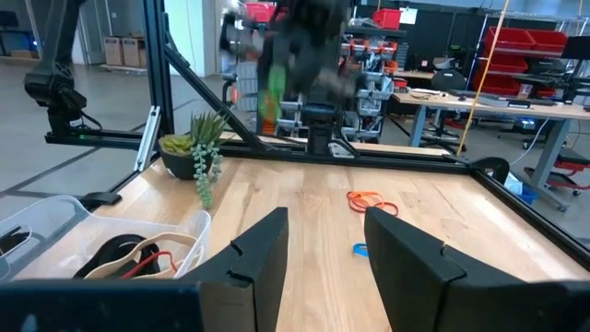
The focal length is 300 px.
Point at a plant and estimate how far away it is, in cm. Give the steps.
Location: (177, 144)
Opposite edges: (160, 145), (194, 145)
Size in the image = 194 − 160 = 34 px
Real size ≈ 5.8 cm
Distance from the camera = focal length × real size ÷ size in the image = 300 × 5.8 ÷ 34 = 51.2 cm
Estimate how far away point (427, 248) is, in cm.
7.2
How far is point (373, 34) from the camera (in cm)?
194.6
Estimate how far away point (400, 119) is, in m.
3.658
